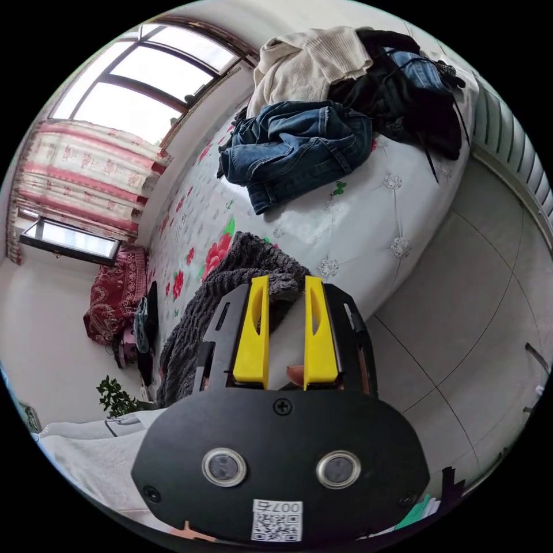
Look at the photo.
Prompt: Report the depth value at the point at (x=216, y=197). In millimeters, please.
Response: It's about 586 mm away.

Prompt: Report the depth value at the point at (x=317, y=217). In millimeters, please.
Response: It's about 281 mm away.

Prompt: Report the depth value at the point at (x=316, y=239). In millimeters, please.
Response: It's about 274 mm away.

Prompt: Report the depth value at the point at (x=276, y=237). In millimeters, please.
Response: It's about 335 mm away.

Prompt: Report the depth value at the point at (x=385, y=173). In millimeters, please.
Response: It's about 209 mm away.

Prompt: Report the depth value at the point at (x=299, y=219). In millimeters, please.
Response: It's about 306 mm away.

